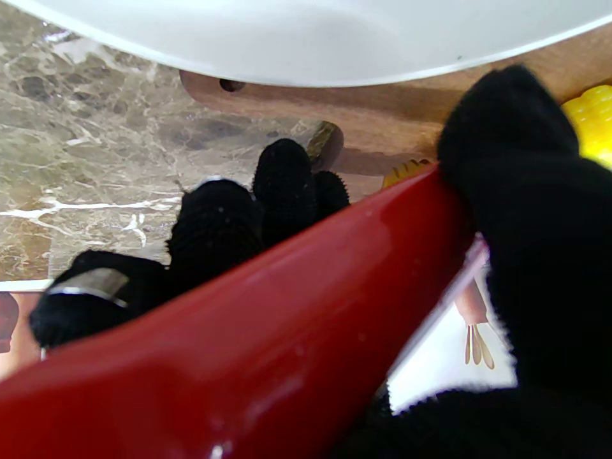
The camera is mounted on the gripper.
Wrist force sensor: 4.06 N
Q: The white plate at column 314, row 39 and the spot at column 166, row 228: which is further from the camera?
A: The spot at column 166, row 228
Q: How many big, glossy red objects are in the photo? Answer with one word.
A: One
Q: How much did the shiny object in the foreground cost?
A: Can't tell from the photo.
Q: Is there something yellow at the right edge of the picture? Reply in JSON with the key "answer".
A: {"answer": "yes"}
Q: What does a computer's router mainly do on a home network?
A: Directs data between devices and the internet.
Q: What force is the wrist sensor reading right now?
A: 4.06 N
